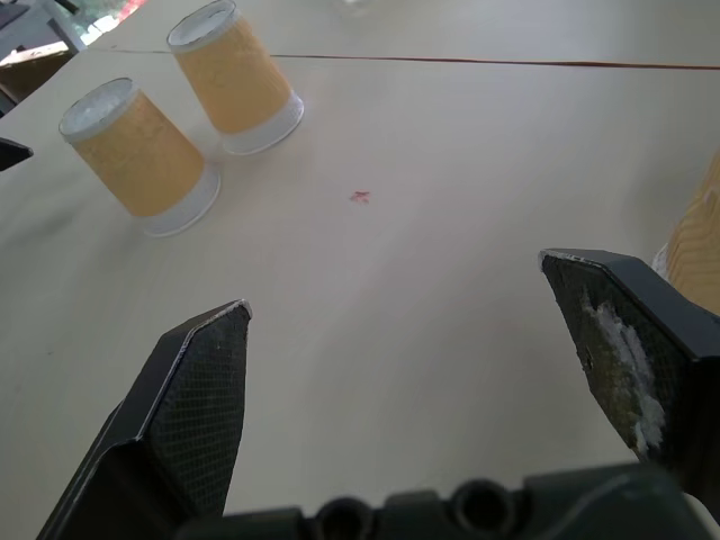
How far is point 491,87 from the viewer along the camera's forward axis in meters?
0.30

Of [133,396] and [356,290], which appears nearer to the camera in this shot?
[133,396]

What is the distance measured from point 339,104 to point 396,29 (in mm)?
104

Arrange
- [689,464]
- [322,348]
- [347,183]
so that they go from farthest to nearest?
[347,183], [322,348], [689,464]

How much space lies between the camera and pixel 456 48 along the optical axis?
0.34 metres

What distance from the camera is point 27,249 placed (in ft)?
1.08

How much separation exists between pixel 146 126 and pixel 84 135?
35 mm

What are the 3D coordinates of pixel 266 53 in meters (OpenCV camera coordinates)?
(-0.063, -0.154, 0.314)

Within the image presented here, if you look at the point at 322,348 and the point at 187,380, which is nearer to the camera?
the point at 187,380

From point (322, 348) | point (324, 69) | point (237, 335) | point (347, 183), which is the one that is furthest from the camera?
point (324, 69)

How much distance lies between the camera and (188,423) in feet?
0.22

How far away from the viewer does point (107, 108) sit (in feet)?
0.87

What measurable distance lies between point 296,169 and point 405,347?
0.16 metres

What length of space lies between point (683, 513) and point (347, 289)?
7.41 inches

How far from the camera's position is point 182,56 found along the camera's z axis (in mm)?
293

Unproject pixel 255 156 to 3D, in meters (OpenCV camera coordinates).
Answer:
(-0.071, -0.082, 0.321)

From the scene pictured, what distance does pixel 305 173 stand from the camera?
296 mm

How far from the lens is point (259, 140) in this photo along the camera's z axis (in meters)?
0.33

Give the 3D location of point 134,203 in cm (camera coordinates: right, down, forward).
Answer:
(-14.7, -4.5, 29.6)

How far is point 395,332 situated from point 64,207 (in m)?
0.30

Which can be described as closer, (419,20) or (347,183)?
(347,183)

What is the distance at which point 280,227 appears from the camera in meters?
0.27
